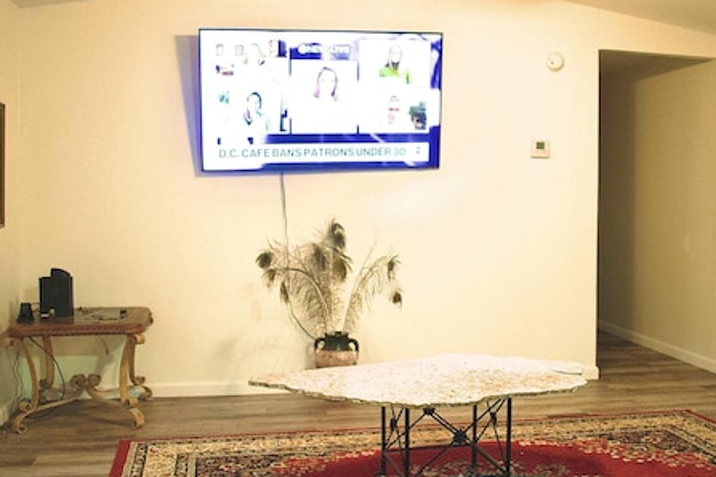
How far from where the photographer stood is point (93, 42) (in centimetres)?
491

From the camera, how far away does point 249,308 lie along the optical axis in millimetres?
5084

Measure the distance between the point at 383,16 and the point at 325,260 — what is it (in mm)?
1574

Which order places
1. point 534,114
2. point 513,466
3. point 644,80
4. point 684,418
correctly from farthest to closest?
point 644,80 > point 534,114 > point 684,418 > point 513,466

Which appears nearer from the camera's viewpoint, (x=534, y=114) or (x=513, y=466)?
(x=513, y=466)

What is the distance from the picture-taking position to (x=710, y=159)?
219 inches

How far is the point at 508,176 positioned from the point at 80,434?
9.71ft

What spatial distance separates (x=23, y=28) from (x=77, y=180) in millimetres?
938

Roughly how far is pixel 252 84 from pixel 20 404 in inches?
86.3

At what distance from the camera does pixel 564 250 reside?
5.33m

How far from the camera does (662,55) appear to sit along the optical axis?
5404mm

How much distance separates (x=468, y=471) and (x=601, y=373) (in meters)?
2.28

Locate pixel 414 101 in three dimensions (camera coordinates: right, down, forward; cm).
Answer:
(34, -84, 493)

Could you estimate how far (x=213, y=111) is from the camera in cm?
480

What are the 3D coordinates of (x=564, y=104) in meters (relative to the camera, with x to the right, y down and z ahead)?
(1.37, -0.89, 5.28)

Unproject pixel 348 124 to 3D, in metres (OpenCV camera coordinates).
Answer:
(-0.06, -0.69, 4.89)

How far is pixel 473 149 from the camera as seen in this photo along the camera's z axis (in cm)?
519

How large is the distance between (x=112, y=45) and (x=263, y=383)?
8.60ft

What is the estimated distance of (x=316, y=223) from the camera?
511cm

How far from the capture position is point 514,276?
528 cm

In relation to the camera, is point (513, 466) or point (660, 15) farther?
point (660, 15)

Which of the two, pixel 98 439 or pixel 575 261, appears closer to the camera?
pixel 98 439

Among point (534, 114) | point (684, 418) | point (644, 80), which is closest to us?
point (684, 418)
